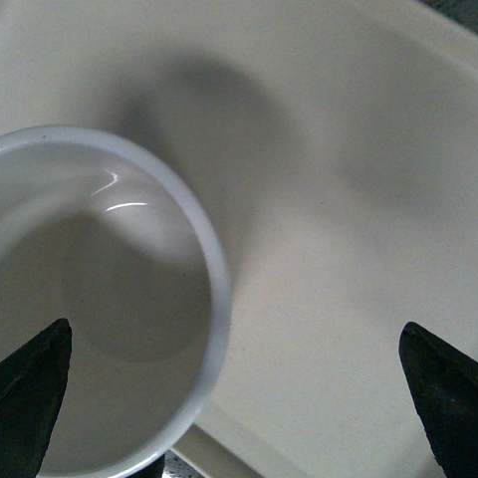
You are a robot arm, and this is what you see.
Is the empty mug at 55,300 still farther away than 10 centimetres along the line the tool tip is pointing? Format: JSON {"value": false}
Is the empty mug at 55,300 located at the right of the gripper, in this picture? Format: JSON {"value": false}
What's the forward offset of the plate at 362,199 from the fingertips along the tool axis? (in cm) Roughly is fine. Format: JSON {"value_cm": 8}
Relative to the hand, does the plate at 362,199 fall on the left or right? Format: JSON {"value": "right"}
